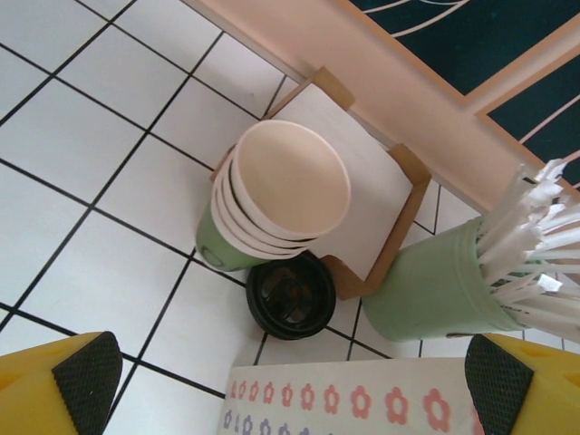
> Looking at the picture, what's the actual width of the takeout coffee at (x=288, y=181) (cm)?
8.6 centimeters.
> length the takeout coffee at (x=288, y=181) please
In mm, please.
127 millimeters.
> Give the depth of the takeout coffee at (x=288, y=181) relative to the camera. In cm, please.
30.1 centimeters.
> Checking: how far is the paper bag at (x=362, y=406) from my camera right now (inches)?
6.6 inches.
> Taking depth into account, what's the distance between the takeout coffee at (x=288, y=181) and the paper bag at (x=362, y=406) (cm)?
18.3 centimeters.
